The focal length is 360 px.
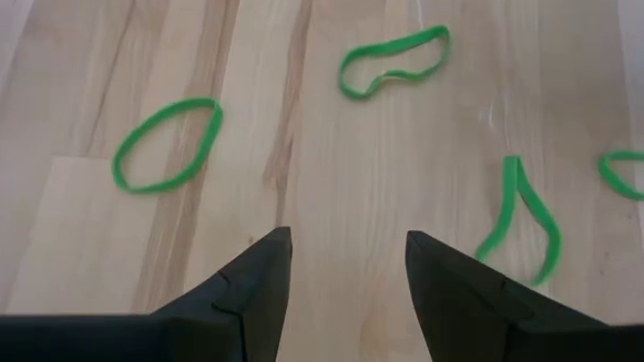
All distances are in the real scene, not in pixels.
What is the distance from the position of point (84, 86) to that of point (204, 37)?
3.15 inches

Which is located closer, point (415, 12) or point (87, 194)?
point (87, 194)

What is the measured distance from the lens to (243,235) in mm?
192

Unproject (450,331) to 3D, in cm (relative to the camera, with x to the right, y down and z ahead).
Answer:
(2.8, 3.3, 7.9)

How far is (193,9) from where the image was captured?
229 mm

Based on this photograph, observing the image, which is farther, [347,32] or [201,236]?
[347,32]

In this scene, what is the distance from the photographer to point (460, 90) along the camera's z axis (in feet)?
0.685

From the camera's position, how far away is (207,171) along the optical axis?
20.2 centimetres

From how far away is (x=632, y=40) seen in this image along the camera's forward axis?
21.3cm

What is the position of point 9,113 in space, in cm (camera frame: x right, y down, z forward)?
(-19.2, -4.2, 21.5)

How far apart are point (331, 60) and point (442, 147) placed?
0.275ft

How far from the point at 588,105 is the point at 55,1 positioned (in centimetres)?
34.0

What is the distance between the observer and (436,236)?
189 mm

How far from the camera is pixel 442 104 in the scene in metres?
0.207

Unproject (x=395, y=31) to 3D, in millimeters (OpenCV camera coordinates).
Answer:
(45, -92, 220)

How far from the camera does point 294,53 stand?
0.219 metres

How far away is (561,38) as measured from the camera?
21.5cm

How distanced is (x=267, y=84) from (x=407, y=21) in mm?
95

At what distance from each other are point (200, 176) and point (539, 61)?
0.209 m

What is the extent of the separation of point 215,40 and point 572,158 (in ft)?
0.721
